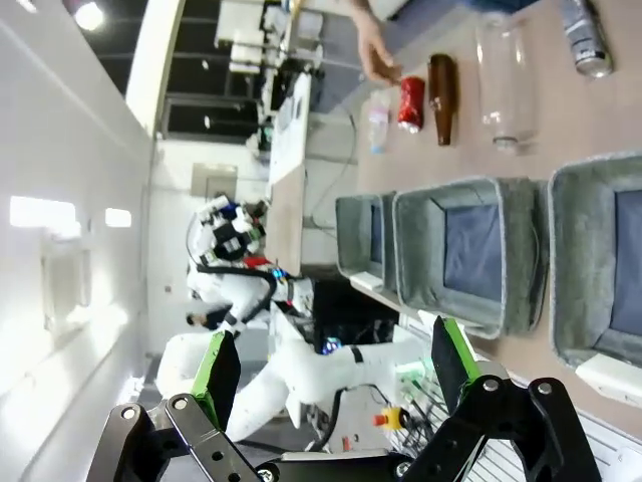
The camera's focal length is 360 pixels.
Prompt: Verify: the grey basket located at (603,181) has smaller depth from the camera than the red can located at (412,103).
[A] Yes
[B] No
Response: A

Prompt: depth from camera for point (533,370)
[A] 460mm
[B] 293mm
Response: A

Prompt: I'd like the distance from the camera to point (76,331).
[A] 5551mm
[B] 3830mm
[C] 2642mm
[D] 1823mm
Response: C

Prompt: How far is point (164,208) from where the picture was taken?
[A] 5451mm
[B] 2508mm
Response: A

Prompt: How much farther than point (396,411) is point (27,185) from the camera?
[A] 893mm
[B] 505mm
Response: A

